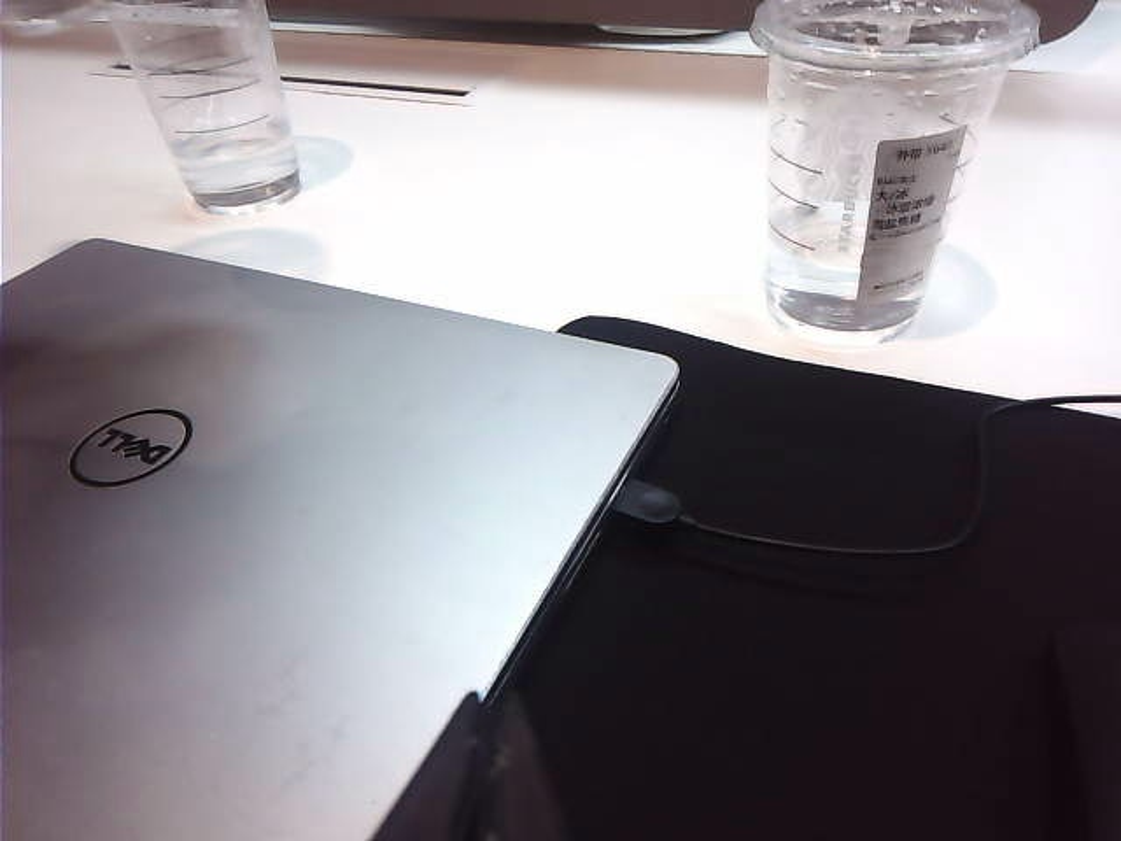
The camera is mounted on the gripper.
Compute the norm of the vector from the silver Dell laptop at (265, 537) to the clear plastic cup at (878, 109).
0.240 m
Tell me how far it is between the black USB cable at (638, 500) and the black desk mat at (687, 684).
0.059 m
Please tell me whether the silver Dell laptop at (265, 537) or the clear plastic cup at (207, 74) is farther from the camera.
the clear plastic cup
